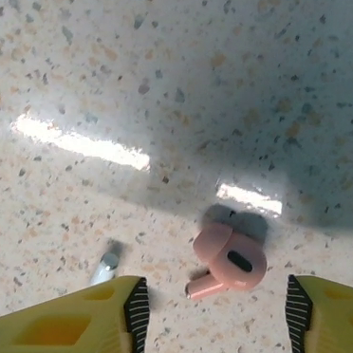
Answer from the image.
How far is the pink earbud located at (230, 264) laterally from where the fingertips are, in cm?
0.4 centimetres to the right.
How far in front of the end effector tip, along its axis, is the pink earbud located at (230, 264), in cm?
~1.3 centimetres.
